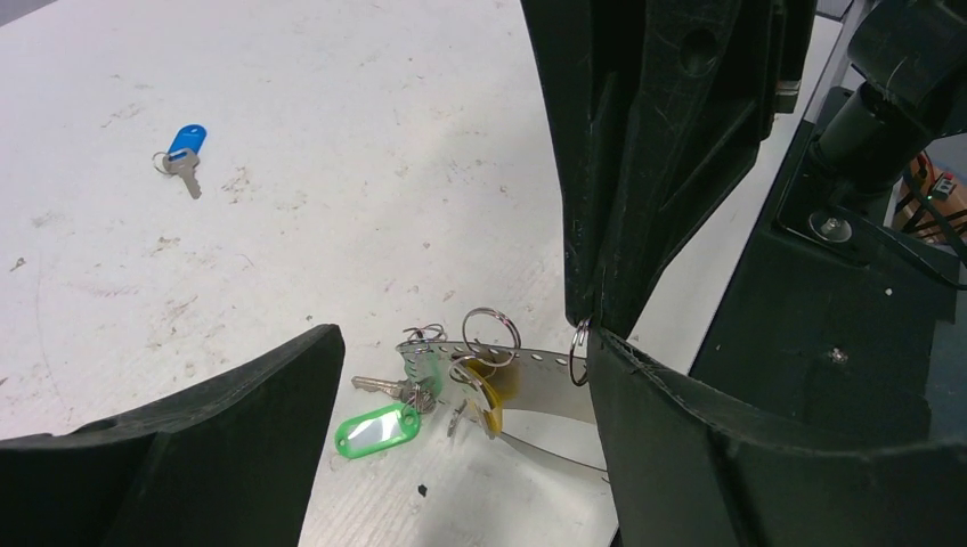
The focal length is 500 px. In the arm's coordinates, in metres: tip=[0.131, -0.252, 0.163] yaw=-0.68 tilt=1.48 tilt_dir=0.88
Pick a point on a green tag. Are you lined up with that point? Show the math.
Green tag: at (384, 427)
Where the gripper would land if lowered vertically: (460, 462)
Offset right in the image ~ -0.044 m
Offset up in the image ~ 0.018 m
Image right, in the arm's axes = (cos(yaw), sin(yaw)) = (cos(-0.68), sin(-0.68)) = (0.778, -0.629)
Image up, in the arm's axes = (-sin(yaw), cos(yaw)) = (0.629, 0.778)
Move = offset right * image right + offset up * image up = -0.044 * (0.778, -0.629) + 0.018 * (0.629, 0.778) = (-0.023, 0.042) m
New position = tip + move = (0.131, -0.252) + (-0.023, 0.042) = (0.108, -0.210) m
Length of the move = sqrt((-0.023)**2 + 0.042**2) = 0.048 m
Lined up (within 0.02 m)? 0.048 >= 0.02, so no
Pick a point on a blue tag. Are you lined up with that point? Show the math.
Blue tag: at (189, 137)
Where the gripper would land if lowered vertically: (460, 462)
Offset right in the image ~ -0.231 m
Offset up in the image ~ 0.252 m
Image right, in the arm's axes = (cos(yaw), sin(yaw)) = (cos(-0.68), sin(-0.68)) = (0.778, -0.629)
Image up, in the arm's axes = (-sin(yaw), cos(yaw)) = (0.629, 0.778)
Move = offset right * image right + offset up * image up = -0.231 * (0.778, -0.629) + 0.252 * (0.629, 0.778) = (-0.021, 0.341) m
New position = tip + move = (0.131, -0.252) + (-0.021, 0.341) = (0.110, 0.089) m
Length of the move = sqrt((-0.021)**2 + 0.341**2) = 0.342 m
Lined up (within 0.02 m)? 0.342 >= 0.02, so no
